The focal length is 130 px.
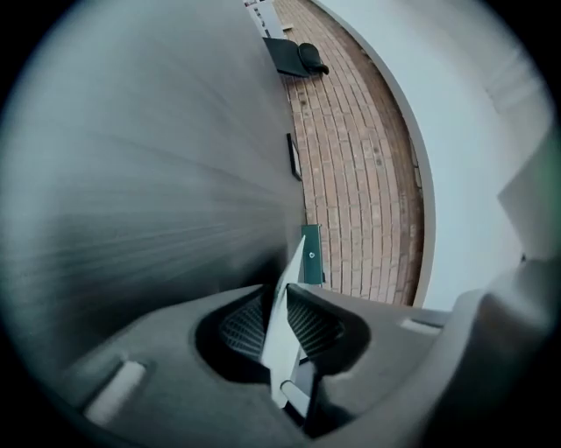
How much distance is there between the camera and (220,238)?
0.355 ft

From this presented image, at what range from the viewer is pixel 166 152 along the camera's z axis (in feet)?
0.20

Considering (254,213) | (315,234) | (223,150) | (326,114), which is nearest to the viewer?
(223,150)

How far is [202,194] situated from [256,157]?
122 mm

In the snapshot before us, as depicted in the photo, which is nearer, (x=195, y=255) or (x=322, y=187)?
(x=195, y=255)

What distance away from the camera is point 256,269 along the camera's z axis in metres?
0.16

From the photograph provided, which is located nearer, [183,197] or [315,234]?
[183,197]

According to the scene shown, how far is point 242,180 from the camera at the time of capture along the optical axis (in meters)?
0.15

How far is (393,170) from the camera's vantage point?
578mm

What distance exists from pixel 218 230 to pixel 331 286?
0.81 metres

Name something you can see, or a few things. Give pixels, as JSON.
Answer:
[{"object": "thin sheet", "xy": [283, 324]}]

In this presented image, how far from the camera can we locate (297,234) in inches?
17.51

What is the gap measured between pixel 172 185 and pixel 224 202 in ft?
0.17

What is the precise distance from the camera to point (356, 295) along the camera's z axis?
68.3 cm

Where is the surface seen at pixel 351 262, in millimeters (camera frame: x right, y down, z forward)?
(407, 239, 681)

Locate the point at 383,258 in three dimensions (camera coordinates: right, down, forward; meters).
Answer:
(0.587, 0.214, 0.628)

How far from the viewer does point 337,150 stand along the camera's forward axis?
65.3 centimetres

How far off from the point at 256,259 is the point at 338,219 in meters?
0.63
